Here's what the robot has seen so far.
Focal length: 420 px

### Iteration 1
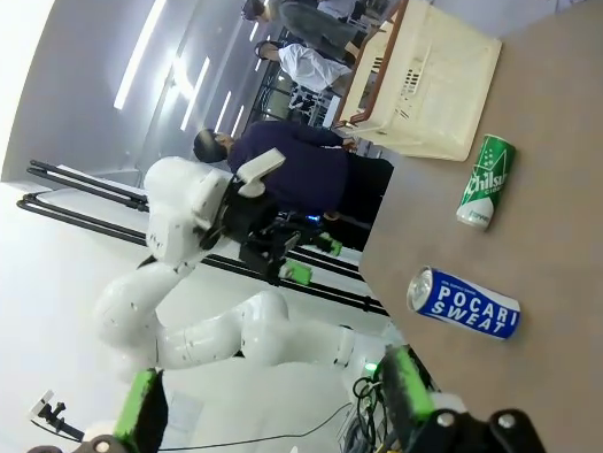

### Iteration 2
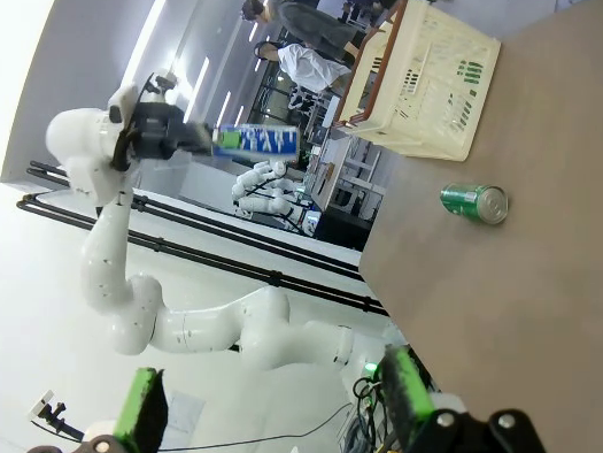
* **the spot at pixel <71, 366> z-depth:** 74 in
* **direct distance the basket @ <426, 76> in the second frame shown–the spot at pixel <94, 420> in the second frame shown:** 91 in
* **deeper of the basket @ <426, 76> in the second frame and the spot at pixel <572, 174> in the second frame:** the basket @ <426, 76> in the second frame
